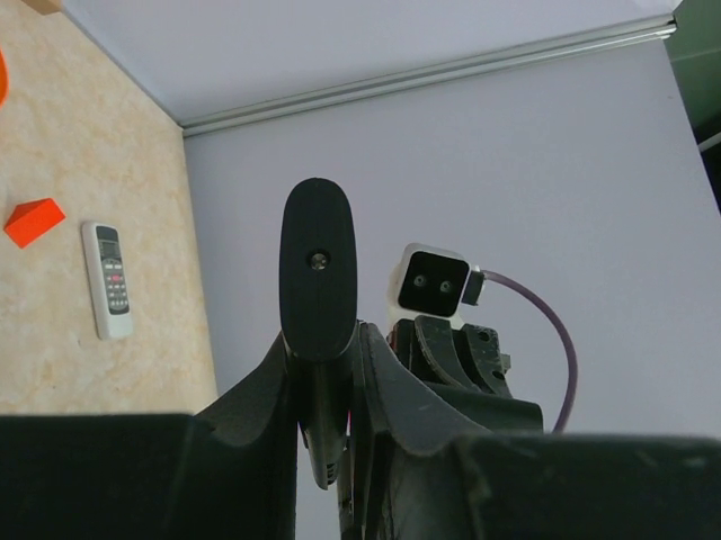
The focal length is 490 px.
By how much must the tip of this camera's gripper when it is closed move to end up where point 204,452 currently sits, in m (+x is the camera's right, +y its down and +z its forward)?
(-0.005, -0.003, -0.108)

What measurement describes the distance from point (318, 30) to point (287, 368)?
2.531 ft

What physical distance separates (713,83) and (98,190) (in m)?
2.202

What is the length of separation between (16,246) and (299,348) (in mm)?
445

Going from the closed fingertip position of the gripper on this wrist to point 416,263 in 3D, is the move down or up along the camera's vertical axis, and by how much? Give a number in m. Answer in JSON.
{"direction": "up", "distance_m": 0.023}

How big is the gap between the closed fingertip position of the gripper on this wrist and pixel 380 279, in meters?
0.763

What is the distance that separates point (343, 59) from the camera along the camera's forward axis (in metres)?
0.857

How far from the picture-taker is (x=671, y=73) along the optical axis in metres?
0.927

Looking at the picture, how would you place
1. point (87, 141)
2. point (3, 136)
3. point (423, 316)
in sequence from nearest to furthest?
point (423, 316), point (3, 136), point (87, 141)

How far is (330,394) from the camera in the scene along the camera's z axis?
102 mm

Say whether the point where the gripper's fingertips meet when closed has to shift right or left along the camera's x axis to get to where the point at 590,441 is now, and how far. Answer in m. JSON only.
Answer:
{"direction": "right", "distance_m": 0.026}

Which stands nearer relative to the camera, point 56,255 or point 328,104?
point 56,255

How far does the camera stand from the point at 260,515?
0.068 m

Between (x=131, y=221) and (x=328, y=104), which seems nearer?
(x=131, y=221)

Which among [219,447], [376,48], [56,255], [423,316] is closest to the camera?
[219,447]

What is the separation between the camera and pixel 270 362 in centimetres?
11.2

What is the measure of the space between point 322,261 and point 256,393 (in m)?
0.029

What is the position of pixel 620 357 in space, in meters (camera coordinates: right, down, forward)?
(0.451, 0.152, 0.869)

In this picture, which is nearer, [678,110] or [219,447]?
[219,447]

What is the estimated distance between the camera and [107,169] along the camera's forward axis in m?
0.604

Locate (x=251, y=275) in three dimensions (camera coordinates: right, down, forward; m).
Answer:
(-0.210, 0.010, 0.926)

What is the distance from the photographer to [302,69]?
0.860 m

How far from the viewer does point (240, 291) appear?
0.922 meters

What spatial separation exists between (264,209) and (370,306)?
27.9 cm

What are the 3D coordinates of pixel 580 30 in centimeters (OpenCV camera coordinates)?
(40.7, -44.4, 92.0)

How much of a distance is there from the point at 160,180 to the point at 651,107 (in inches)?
34.93

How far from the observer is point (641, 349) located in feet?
2.851
